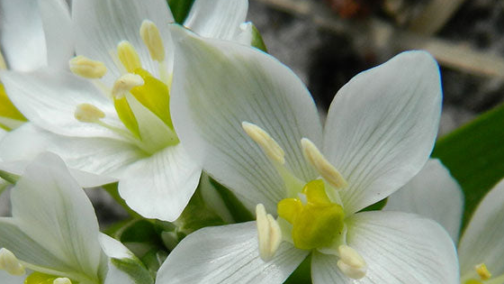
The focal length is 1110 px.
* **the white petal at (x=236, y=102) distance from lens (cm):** 9.9
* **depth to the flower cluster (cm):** 10.0
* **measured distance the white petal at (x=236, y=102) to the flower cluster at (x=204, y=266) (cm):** 1.5
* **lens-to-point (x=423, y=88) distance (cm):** 9.6
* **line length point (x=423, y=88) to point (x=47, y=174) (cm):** 3.4
